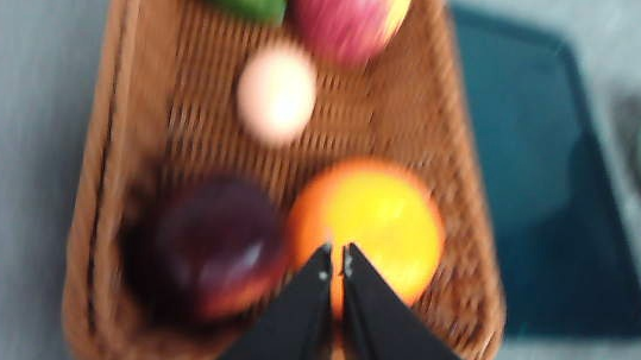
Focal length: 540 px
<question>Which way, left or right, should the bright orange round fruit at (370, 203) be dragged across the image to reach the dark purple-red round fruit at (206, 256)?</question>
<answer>left</answer>
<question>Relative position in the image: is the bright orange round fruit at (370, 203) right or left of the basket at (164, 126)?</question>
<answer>right</answer>
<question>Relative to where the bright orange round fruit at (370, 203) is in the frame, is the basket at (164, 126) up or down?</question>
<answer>up</answer>
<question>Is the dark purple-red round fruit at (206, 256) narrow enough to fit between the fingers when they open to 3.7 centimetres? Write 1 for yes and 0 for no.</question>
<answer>0</answer>
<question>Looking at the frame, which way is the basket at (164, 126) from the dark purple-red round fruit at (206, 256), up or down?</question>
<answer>up</answer>
